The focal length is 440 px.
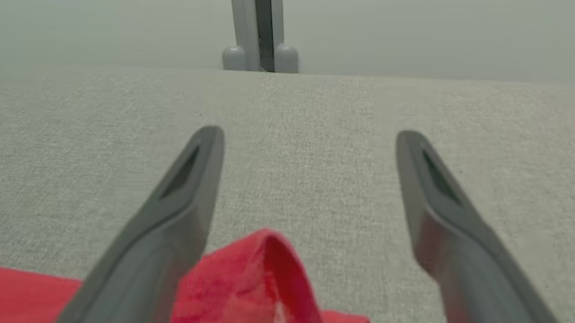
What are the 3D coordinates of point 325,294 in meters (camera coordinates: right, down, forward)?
(0.017, 0.057, 0.194)

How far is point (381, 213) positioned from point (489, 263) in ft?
0.52

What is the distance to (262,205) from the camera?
0.24m

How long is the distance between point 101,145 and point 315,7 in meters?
0.46

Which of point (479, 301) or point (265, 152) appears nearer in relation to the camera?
point (479, 301)

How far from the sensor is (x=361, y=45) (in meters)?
0.68

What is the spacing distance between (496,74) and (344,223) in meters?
0.56

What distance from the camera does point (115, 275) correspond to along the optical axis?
7.2 centimetres

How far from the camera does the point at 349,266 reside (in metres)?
0.20

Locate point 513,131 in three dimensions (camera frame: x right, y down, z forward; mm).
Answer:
(155, -21, 289)

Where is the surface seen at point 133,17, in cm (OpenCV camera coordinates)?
(-24.4, -22.9, 68.7)

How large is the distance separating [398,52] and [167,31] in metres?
0.37

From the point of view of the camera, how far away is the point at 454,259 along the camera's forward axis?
0.07m

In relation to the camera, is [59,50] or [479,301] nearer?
[479,301]

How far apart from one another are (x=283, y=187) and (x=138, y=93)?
0.17m

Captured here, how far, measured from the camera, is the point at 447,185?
8.6cm

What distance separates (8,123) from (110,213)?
14.3 cm

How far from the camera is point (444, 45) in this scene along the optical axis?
2.159ft

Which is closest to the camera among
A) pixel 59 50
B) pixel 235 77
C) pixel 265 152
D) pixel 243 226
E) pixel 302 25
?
pixel 243 226

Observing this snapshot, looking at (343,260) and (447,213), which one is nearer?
(447,213)

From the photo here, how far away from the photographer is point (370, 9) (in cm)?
64.0

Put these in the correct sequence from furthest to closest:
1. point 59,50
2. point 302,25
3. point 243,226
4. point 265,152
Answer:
point 59,50
point 302,25
point 265,152
point 243,226

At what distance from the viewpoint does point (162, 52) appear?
72.0 cm
